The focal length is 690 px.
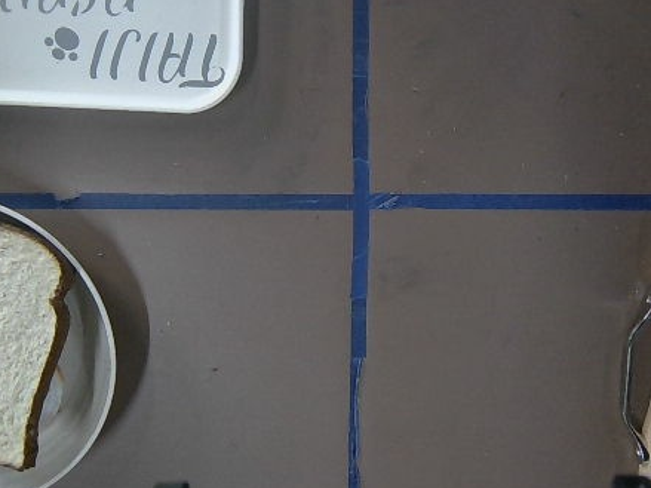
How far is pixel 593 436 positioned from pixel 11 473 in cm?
38.2

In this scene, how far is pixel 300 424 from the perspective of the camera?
0.453 m

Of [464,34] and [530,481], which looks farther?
[530,481]

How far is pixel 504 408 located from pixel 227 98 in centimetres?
26.7

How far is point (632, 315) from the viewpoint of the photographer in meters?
0.436

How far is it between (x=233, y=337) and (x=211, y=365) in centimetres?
2.4

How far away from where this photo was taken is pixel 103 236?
43.7cm

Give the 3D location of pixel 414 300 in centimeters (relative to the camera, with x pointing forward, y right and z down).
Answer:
(43.8, 5.7, 3.6)

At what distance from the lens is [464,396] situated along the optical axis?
1.467 feet

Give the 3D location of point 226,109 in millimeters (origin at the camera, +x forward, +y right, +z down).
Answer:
(423, -61, -83)

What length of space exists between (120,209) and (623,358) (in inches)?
13.24

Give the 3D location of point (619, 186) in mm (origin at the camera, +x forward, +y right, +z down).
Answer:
(424, 184, -36)

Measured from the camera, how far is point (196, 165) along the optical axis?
16.86 inches

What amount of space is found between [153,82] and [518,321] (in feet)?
0.896

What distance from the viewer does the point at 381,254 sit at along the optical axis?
17.09 inches

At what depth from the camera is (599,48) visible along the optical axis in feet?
1.350

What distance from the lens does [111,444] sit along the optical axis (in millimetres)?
459

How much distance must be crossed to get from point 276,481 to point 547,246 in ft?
0.773

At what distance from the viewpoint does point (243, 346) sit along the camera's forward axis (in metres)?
0.446

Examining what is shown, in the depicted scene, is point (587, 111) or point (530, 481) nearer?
point (587, 111)

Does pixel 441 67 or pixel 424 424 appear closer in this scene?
pixel 441 67
